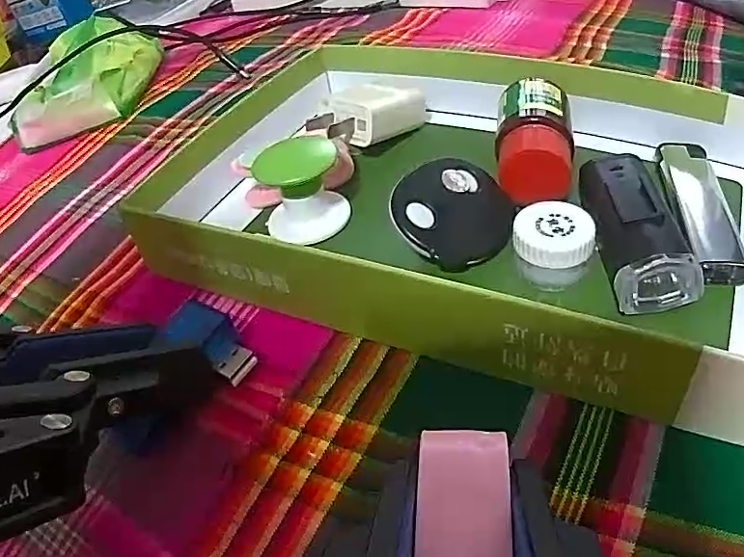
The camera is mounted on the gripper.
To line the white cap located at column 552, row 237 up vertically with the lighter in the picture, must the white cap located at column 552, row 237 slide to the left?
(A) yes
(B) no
B
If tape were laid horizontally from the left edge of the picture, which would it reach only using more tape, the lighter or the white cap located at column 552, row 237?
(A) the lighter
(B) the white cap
A
